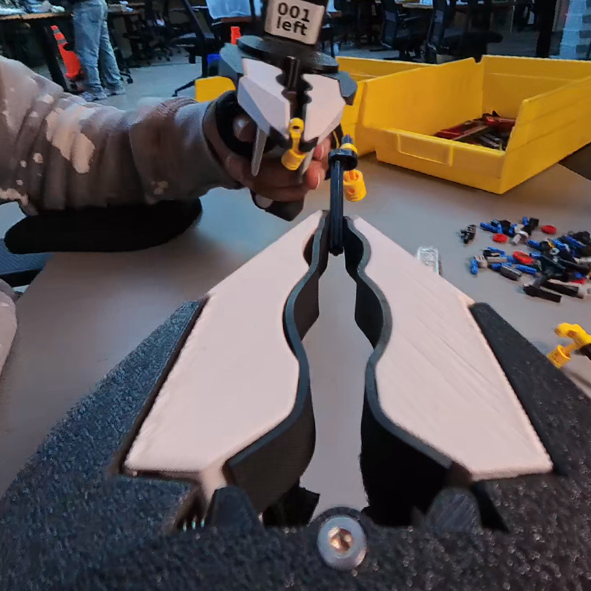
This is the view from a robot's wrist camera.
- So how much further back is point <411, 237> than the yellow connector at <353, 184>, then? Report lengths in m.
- 0.24 m.
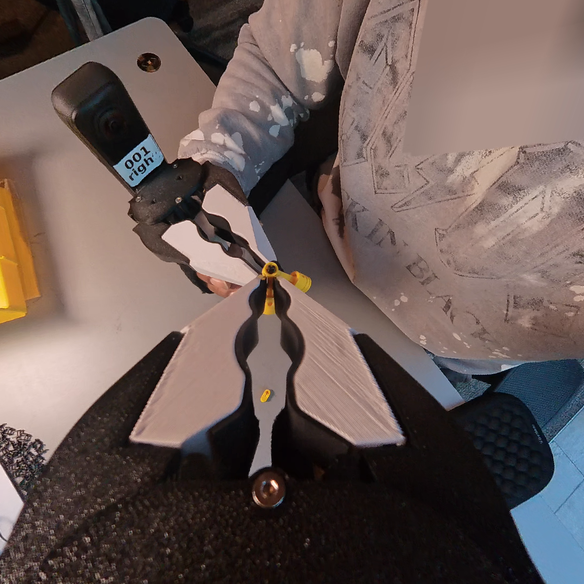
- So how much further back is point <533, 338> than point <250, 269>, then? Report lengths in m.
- 0.07 m.
